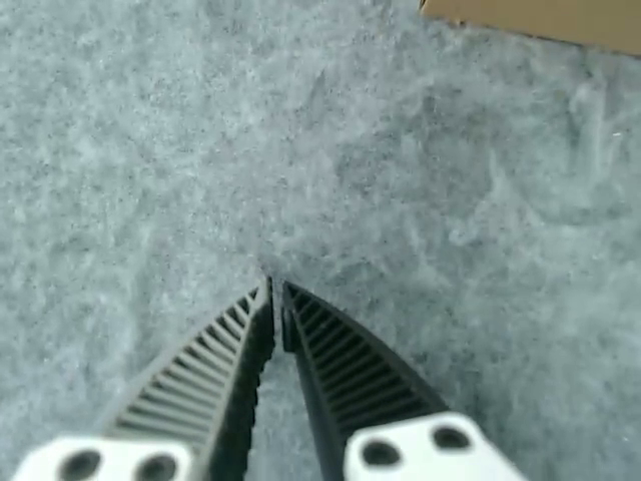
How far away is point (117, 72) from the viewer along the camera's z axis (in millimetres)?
173

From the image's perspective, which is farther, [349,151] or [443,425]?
[349,151]

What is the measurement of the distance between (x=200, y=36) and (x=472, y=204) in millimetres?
121

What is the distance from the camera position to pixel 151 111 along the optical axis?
6.67 inches

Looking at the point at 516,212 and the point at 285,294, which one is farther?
the point at 516,212

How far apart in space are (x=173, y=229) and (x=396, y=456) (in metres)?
0.115

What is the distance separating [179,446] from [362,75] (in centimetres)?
14.2

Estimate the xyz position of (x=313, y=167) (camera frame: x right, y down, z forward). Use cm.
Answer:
(-0.2, -2.7, 16.3)

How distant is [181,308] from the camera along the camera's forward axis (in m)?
0.154

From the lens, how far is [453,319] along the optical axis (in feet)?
0.498

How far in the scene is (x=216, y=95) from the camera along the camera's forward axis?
6.70 inches

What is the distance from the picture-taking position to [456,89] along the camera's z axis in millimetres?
169

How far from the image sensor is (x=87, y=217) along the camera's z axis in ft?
0.530

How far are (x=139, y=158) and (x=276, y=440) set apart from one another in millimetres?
109

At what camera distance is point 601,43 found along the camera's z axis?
166 mm

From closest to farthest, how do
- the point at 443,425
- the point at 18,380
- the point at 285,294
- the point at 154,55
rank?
the point at 443,425, the point at 285,294, the point at 18,380, the point at 154,55

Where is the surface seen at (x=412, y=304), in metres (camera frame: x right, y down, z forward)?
(0.032, 0.021, 0.153)

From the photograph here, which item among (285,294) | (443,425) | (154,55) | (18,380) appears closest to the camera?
(443,425)

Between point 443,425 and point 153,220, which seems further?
point 153,220

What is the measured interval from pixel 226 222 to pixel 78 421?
0.080 meters

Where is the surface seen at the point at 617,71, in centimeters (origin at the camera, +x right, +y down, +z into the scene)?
(11.2, -6.3, 16.9)

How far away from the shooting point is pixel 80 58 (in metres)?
0.175

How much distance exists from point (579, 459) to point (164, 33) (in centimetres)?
20.9
